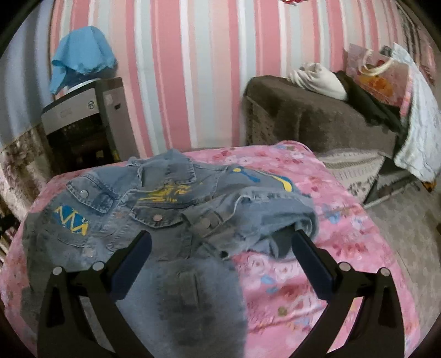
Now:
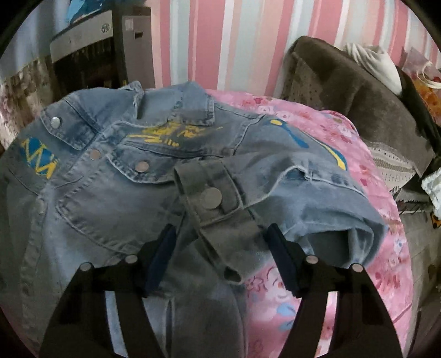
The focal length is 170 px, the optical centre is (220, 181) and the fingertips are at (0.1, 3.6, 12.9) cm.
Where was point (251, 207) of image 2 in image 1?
[227, 222]
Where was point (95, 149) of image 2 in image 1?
[118, 211]
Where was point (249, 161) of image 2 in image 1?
[220, 200]
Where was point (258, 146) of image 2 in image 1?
[226, 189]
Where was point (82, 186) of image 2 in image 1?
[119, 235]
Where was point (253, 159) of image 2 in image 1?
[222, 198]
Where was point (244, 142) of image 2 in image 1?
[218, 189]
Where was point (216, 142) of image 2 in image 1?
[200, 193]
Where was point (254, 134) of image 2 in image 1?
[223, 182]
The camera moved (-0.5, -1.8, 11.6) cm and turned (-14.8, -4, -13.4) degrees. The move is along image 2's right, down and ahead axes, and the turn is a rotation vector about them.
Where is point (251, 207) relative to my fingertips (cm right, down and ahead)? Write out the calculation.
In image 1: (227, 222)
Lens distortion: small
Corrected for the turn = (227, 222) rotated by (14.8, 4, 13.4) degrees = (234, 180)
Disparity in y = 180 - 207 = -27 px
Pixels from centre = 180 - 181 = -1 px
Depth = (focal length * move down - pixels from centre * move ahead) / disparity = (170 * (-1.8) - (-1) * 11.6) / (-27) = (-306 - (-11.6)) / (-27) = -294.4 / (-27) = 10.9 cm
Right of the camera ≈ 2.1 cm
Down from the camera ≈ 1.8 cm
Offset = (right, down, depth) - fingertips = (2.1, 1.8, 10.9) - (0.1, 3.6, 12.9) = (2.0, -1.8, -2.0) cm
If I closed now, would that point be between the fingertips? no
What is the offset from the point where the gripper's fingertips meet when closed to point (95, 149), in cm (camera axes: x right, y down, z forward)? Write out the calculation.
In image 1: (118, 211)
Lens distortion: too large to triangulate
Estimated depth ≈ 19.1 cm
Right of the camera ≈ -17.9 cm
Down from the camera ≈ -4.4 cm
Offset = (right, down, depth) - fingertips = (-17.9, -4.4, 19.1) - (0.1, 3.6, 12.9) = (-18.0, -8.0, 6.2) cm
If I closed now, would that point be between the fingertips? no
